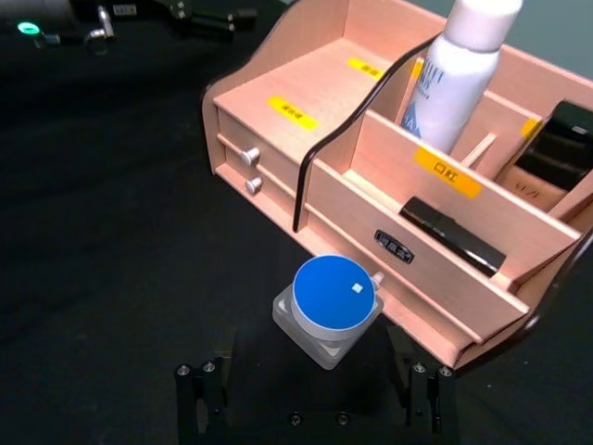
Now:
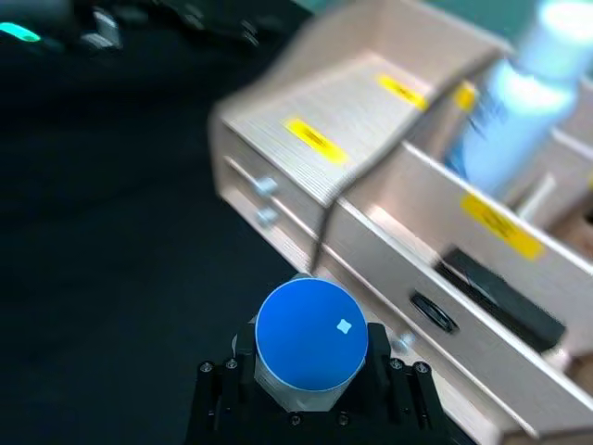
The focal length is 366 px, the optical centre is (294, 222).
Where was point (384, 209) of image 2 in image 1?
[353, 169]
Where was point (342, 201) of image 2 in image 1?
[316, 161]
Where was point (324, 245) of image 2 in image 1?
[304, 203]
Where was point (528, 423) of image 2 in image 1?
[477, 333]
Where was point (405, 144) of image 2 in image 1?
[367, 110]
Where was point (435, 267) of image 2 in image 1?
[397, 212]
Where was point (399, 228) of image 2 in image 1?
[367, 184]
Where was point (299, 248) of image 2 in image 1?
[283, 210]
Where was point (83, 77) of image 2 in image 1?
[78, 71]
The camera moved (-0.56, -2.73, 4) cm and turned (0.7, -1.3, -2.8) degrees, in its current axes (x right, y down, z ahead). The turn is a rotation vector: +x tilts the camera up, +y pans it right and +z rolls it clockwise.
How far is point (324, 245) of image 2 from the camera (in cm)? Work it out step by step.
In image 1: (304, 203)
Lens distortion: small
Corrected for the turn = (304, 203) rotated by (-0.7, 1.3, 2.8) degrees = (313, 208)
Disparity in y = 208 − 245 = -37 px
Pixels from centre = 208 − 222 = -14 px
Depth = (focal length × move down − pixels from centre × move ahead) ÷ disparity = (366 × (-2.73) − (-14) × 4) ÷ (-37) = (-999.18 − (-56)) ÷ (-37) = -943.18 ÷ (-37) = 25.5 cm
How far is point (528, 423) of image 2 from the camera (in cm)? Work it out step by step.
In image 1: (477, 333)
Lens distortion: small
Corrected for the turn = (477, 333) rotated by (-0.7, 1.3, 2.8) degrees = (482, 348)
Disparity in y = 348 − 423 = -75 px
Pixels from centre = 348 − 222 = 126 px
Depth = (focal length × move down − pixels from centre × move ahead) ÷ disparity = (366 × (-2.73) − 126 × 4) ÷ (-75) = (-999.18 − 504) ÷ (-75) = -1503.18 ÷ (-75) = 20.0 cm
